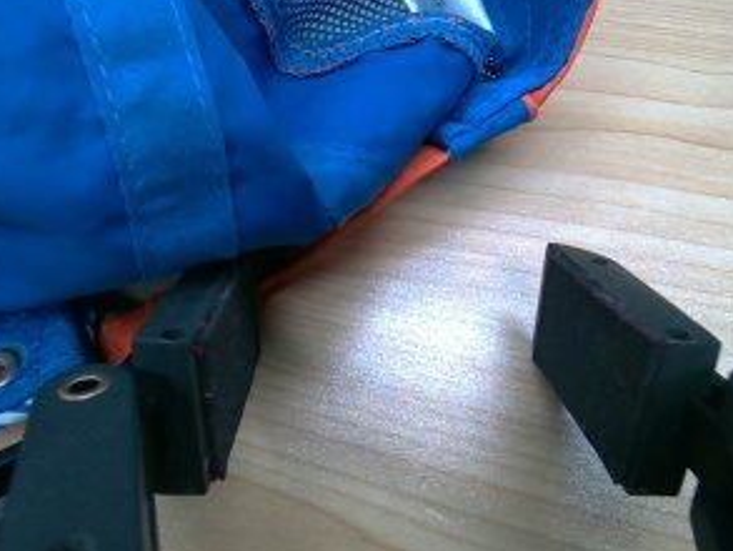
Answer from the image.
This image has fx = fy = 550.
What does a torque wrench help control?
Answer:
How tightly a fastener is turned
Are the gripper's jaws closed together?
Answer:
No, the jaws are open with a gap between them.
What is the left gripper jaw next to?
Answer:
The blue fabric item
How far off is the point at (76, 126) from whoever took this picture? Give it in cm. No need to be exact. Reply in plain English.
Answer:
About 8 centimeters.
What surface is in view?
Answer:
It is a light, wood-grained surface.
